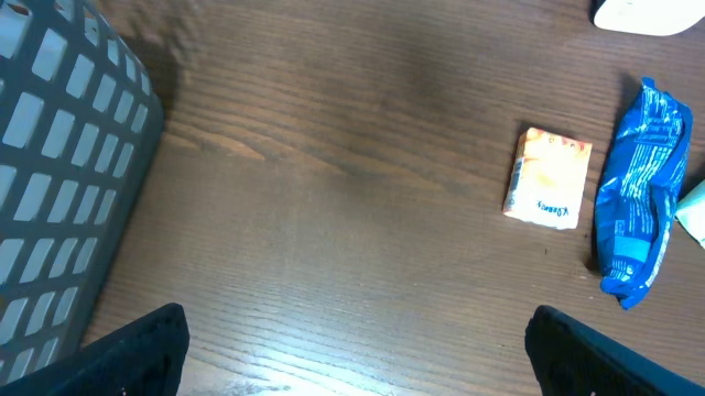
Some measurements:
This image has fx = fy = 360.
Give me the range from the camera to the blue packet. In inches, please.
~11.8 inches

Lateral offset direction of the blue packet relative to the TCP: left or right?
right

